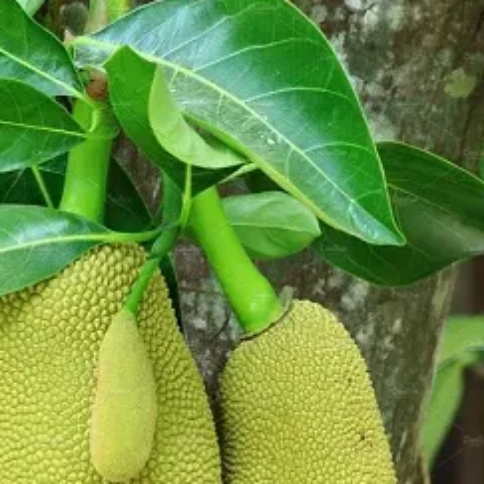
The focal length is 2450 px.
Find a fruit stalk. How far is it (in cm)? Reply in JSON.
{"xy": [232, 263], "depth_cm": 137.0}
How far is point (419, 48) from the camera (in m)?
1.60
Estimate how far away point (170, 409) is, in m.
1.30
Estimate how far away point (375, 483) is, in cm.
133.0
